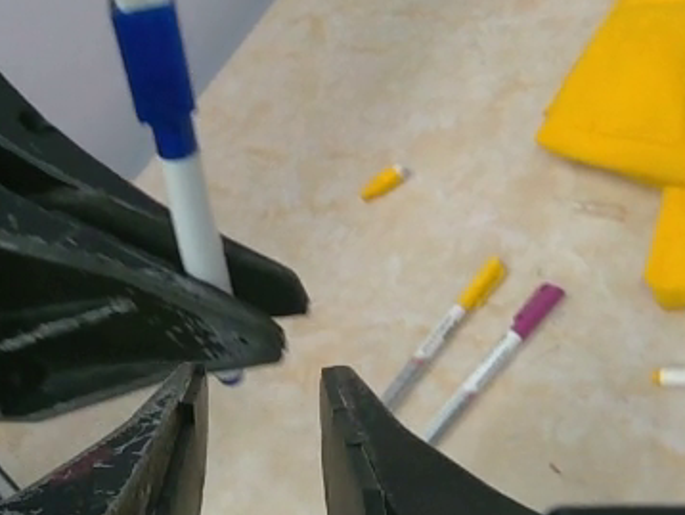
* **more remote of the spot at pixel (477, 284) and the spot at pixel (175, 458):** The spot at pixel (477, 284).
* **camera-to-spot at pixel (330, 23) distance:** 80 cm.
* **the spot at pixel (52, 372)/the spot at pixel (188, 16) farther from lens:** The spot at pixel (188, 16).
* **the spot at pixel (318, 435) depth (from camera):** 51 cm.
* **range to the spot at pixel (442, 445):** 47 cm.
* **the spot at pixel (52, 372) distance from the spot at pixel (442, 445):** 32 cm.
